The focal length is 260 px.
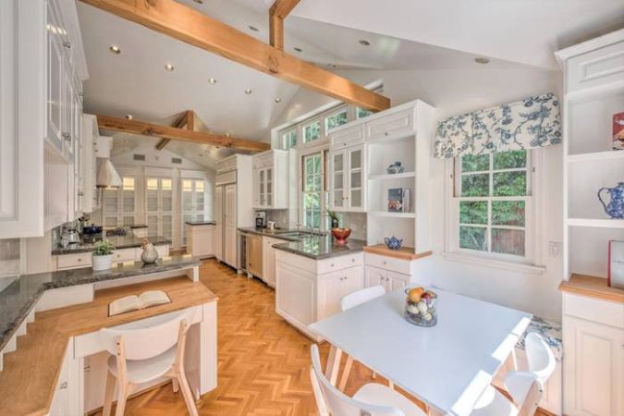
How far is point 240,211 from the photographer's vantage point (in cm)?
540

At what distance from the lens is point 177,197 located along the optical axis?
302 inches

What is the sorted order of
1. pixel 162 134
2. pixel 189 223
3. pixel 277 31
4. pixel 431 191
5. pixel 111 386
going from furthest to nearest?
pixel 189 223
pixel 162 134
pixel 431 191
pixel 277 31
pixel 111 386

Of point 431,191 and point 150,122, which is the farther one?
point 150,122

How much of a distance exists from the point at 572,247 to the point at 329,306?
6.76 feet

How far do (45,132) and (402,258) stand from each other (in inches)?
105

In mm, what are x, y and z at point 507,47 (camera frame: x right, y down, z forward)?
(1438, -1182, 1900)

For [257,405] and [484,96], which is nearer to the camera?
[257,405]

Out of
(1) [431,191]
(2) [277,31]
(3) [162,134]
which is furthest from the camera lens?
(3) [162,134]

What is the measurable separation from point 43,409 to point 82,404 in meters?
0.80

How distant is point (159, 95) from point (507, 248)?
5.31 metres

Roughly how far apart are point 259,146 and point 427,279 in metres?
4.53

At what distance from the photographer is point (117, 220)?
22.5ft

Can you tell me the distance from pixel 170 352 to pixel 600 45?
3.30 meters

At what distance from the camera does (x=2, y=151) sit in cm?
90

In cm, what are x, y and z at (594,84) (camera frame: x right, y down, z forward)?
(178, -78, 162)

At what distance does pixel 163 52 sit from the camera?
3.49 meters

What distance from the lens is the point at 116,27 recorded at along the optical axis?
3.04 m

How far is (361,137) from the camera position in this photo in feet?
10.2

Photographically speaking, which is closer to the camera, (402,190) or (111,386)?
(111,386)

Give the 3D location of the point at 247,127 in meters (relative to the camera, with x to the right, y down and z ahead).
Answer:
(-1.39, -1.74, 5.55)

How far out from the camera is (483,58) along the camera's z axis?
222 centimetres

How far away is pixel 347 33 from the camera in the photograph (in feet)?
8.25
